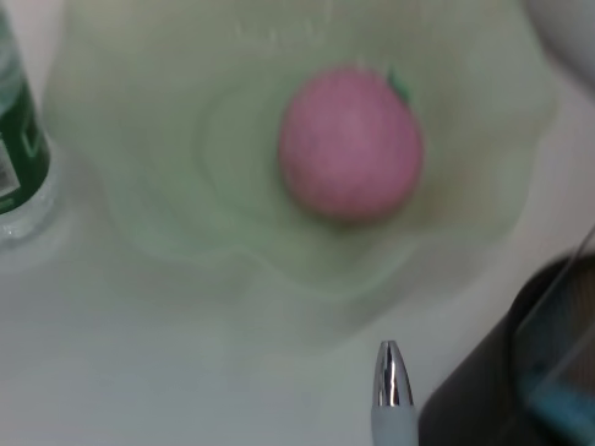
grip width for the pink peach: 6cm
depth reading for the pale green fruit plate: 34cm
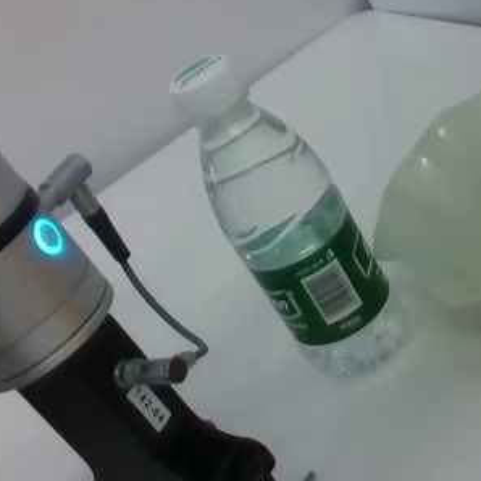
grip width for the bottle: 6cm
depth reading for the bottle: 47cm
